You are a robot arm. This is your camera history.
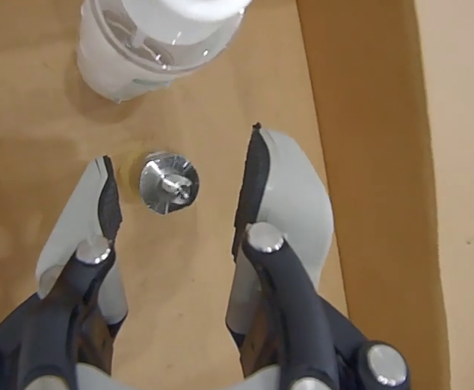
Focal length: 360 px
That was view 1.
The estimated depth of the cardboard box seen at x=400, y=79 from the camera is 164 millimeters.
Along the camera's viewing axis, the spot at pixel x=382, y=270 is 214 millimeters out.
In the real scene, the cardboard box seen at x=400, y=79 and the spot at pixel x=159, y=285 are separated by 155 millimeters, point to point.
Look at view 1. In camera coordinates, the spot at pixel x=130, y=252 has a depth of 181 millimeters.
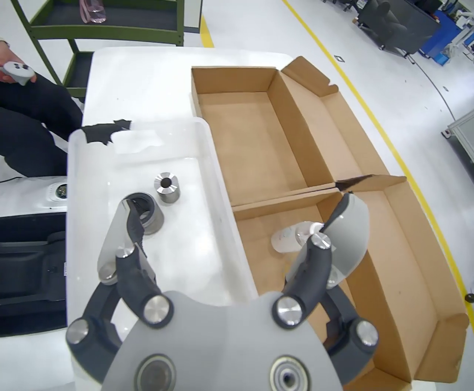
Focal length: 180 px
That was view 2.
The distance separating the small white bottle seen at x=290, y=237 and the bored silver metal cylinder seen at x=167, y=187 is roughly 202 millimeters.
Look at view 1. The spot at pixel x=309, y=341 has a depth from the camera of 71 millimeters.
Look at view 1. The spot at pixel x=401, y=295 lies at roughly 209 millimeters from the camera.
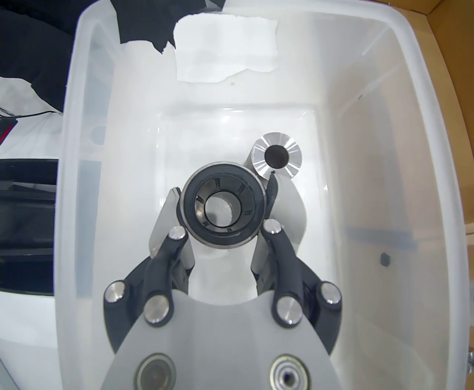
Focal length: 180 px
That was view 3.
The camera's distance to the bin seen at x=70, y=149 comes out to 81 millimeters.
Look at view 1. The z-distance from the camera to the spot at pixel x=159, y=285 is 190 millimeters.
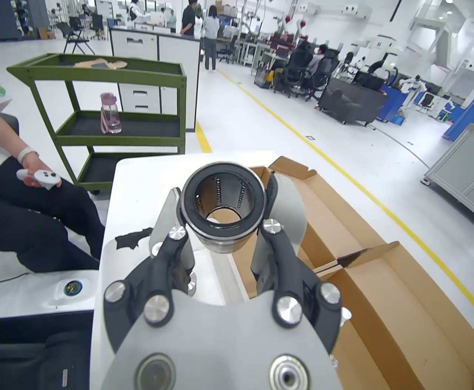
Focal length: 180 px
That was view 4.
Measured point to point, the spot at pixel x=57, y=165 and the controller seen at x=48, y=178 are 1184 millimeters apart.
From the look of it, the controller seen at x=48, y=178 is 518 millimeters from the camera.
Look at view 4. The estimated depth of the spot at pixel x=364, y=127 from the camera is 3053 millimeters.
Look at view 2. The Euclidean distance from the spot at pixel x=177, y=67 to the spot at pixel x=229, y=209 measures 444 millimeters.
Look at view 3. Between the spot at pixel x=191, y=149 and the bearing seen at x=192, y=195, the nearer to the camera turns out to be the bearing seen at x=192, y=195.
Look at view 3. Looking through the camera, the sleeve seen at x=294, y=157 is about 128 millimeters away.
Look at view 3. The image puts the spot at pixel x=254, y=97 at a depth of 174 millimeters.
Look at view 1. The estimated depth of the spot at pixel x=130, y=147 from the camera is 171 millimeters.
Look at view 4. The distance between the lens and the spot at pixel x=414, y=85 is 3194 millimeters.
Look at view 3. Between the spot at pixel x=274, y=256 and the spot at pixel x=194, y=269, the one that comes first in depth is the spot at pixel x=274, y=256.
